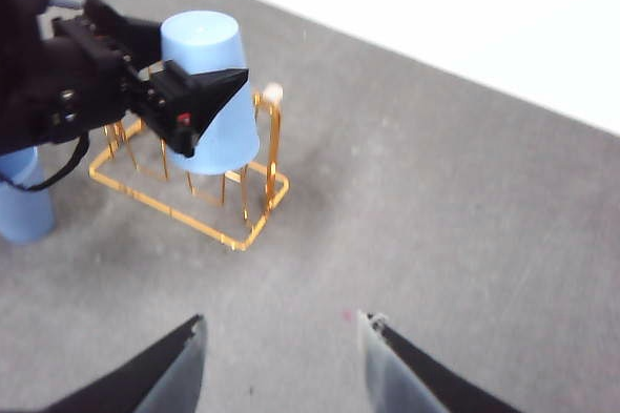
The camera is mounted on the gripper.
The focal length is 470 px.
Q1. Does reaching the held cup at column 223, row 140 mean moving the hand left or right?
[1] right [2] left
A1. 2

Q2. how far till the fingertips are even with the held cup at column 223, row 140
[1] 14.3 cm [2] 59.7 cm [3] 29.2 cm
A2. 3

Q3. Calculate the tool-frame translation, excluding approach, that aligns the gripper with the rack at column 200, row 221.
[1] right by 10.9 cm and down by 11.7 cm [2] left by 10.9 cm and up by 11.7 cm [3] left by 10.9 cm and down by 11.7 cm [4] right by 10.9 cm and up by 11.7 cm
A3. 3

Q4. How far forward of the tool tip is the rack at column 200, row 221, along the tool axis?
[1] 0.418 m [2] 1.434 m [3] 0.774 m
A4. 1

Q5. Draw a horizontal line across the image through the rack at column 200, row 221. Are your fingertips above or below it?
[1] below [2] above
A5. 1

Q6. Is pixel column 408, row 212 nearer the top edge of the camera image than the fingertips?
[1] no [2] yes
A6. 2

